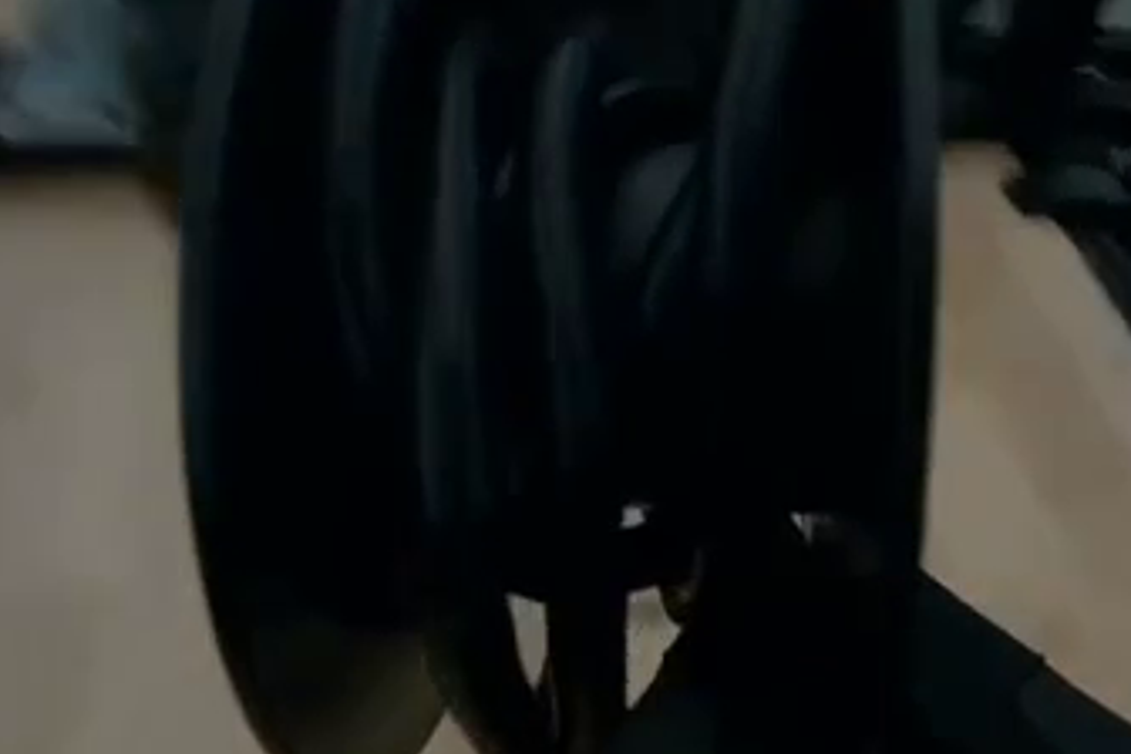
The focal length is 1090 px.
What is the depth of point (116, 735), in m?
0.284
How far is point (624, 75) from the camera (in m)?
0.098
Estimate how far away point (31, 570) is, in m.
0.312
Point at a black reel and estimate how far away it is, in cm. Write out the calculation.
Location: (563, 267)
Endpoints: (186, 312), (933, 307)
Apparent span = √((933 - 186)² + (312 - 307)²) = 747 px
True span ≈ 5.7 cm
Distance = focal length × true span / apparent span = 1090 × 5.7 / 747 = 8.3 cm
